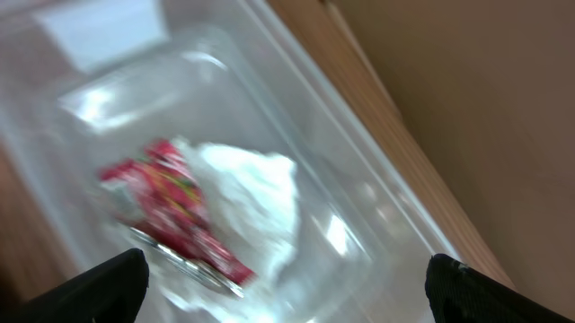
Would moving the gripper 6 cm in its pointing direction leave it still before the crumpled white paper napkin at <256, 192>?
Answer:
yes
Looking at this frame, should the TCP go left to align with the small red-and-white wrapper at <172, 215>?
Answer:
yes
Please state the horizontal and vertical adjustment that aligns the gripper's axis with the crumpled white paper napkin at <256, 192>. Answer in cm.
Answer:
It's 2.8 cm left and 6.4 cm down in the gripper's frame.
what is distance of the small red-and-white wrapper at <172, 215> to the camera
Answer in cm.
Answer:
21.7 cm from the camera.
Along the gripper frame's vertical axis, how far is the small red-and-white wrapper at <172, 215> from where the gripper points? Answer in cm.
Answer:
The up/down offset of the small red-and-white wrapper at <172, 215> from the tool axis, in the gripper's own frame, is 5.9 cm down.
